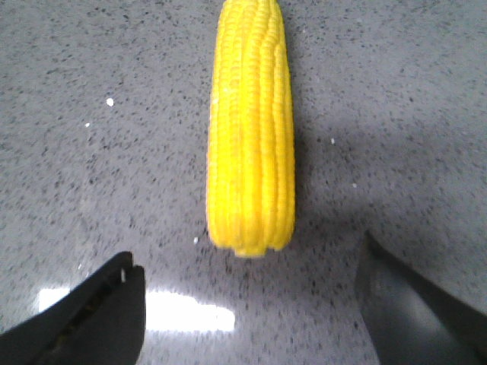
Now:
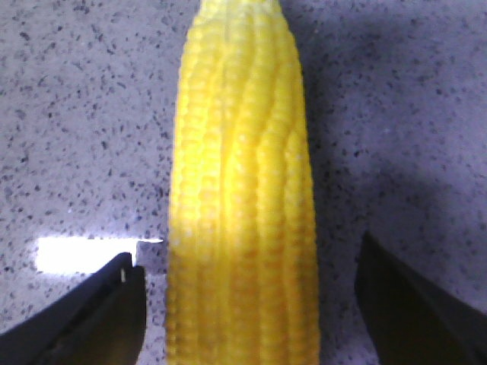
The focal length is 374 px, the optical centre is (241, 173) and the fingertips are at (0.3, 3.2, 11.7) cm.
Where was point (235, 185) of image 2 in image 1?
[248, 63]
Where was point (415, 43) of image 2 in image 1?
[348, 21]
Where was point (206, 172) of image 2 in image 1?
[234, 59]
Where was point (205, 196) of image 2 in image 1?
[233, 70]
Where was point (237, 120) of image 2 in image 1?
[250, 33]
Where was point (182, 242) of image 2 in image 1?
[220, 97]
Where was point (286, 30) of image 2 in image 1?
[274, 0]
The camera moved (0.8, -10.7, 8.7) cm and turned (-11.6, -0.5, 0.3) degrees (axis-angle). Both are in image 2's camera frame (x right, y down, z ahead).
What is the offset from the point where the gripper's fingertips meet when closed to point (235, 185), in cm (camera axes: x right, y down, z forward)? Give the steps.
Match in image 1: (248, 63)
Lens distortion: small
With the camera's turn undone = (248, 63) rotated by (11.6, 0.5, -0.3) degrees = (251, -26)
Shift in y = -26 − 185 = -211 px
Pixels from centre = -26 − 173 = -199 px
Depth = (focal length × move down − pixels from centre × move ahead) / shift = (374 × (-10.7) − (-199) × 8.7) / (-211) = (-4001.8 − (-1731.3)) / (-211) = -2270.5 / (-211) = 10.8 cm
Right of the camera = (x − centre x) × depth / focal length = (235 − 241) × 10.8 / 374 = -0.2 cm
Down from the camera = (y − centre y) × depth / focal length = (185 − 173) × 10.8 / 374 = 0.3 cm
Offset = (right, down, depth) − fingertips = (-0.2, 0.3, 10.8) − (0.3, 3.2, 11.7) = (-0.5, -2.9, -0.9) cm
Between the fingers? no
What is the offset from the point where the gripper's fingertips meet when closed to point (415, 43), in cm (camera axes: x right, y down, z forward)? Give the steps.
Match in image 1: (348, 21)
Lens distortion: small
With the camera's turn undone = (348, 21) rotated by (11.6, 0.5, -0.3) degrees = (363, -78)
Shift in y = -78 − 43 = -121 px
Pixels from centre = -78 − 173 = -251 px
Depth = (focal length × move down − pixels from centre × move ahead) / shift = (374 × (-10.7) − (-251) × 8.7) / (-121) = (-4001.8 − (-2183.7)) / (-121) = -1818.1 / (-121) = 15.0 cm
Right of the camera = (x − centre x) × depth / focal length = (415 − 241) × 15.0 / 374 = 7.0 cm
Down from the camera = (y − centre y) × depth / focal length = (43 − 173) × 15.0 / 374 = -5.2 cm
Offset = (right, down, depth) − fingertips = (7.0, -5.2, 15.0) − (0.3, 3.2, 11.7) = (6.7, -8.4, 3.3) cm
Between the fingers? no
